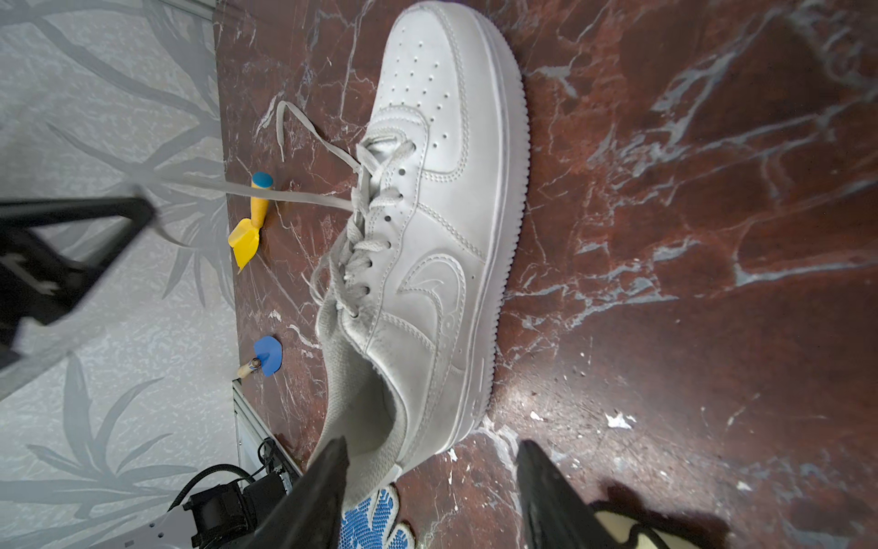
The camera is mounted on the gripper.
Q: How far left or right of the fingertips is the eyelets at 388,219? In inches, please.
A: Left: 0.8 in
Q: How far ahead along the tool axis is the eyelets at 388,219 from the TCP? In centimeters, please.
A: 10.7 cm
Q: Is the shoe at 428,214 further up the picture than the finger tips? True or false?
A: True
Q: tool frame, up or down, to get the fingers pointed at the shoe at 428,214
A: Up
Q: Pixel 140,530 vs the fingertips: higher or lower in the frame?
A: Lower
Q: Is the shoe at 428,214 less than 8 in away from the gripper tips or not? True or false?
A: True
